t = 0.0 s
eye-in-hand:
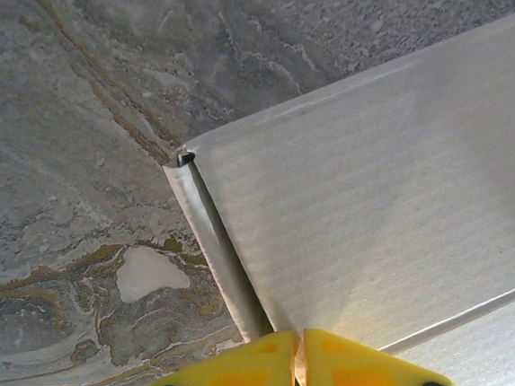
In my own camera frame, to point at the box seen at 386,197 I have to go up.
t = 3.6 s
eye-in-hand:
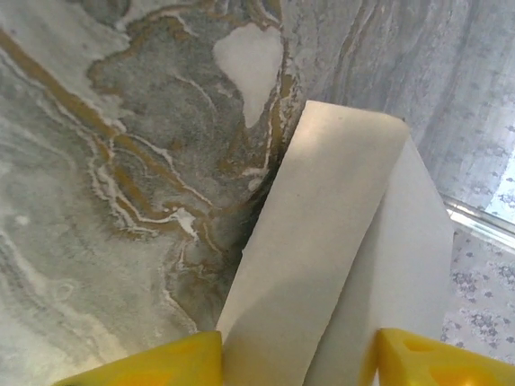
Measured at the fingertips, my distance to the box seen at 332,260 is 3cm.
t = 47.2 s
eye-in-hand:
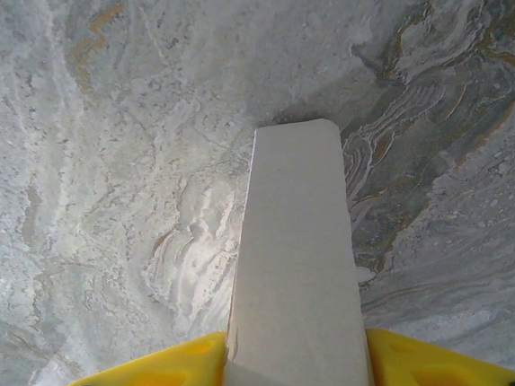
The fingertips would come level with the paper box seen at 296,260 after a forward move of 1cm.
